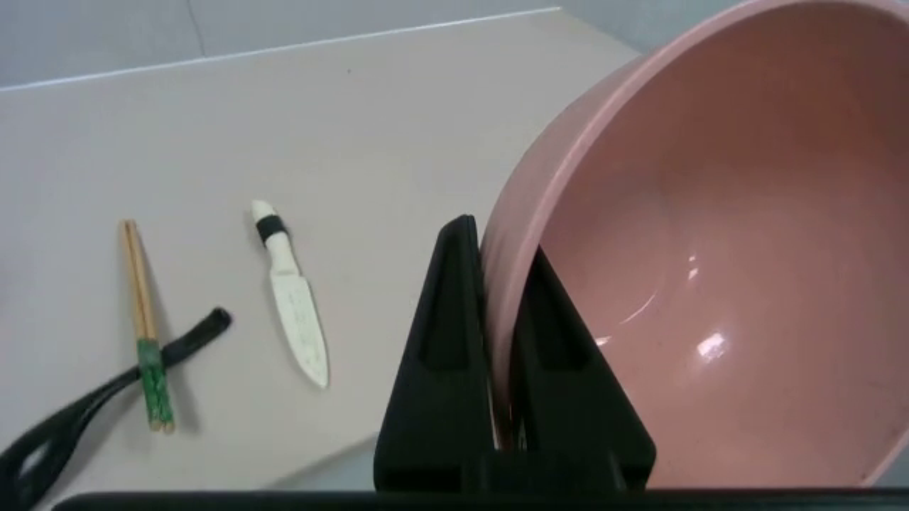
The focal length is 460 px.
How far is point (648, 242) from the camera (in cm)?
15.6
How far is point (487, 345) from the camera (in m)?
0.086
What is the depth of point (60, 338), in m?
0.339
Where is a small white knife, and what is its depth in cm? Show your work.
Location: (296, 301)
Endpoints: (273, 299), (310, 288)
Size in the image = sqrt((310 - 273)^2 + (299 - 288)^2) = 39 px
Actual size ≈ 2.9 cm
Depth = focal length * actual size / size in the image = 460 * 2.9 / 39 = 34.2 cm
